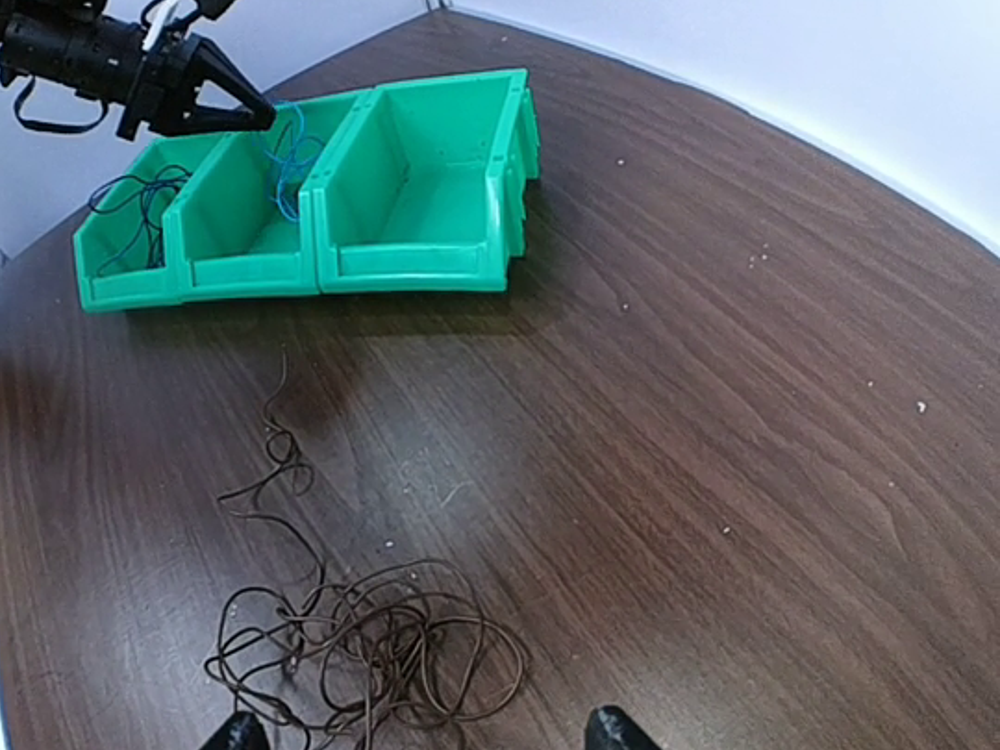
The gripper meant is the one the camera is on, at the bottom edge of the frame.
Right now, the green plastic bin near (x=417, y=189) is 0.447m from the gripper tips.
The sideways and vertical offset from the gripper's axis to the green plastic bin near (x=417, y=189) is 0.002m to the left and 0.054m up.
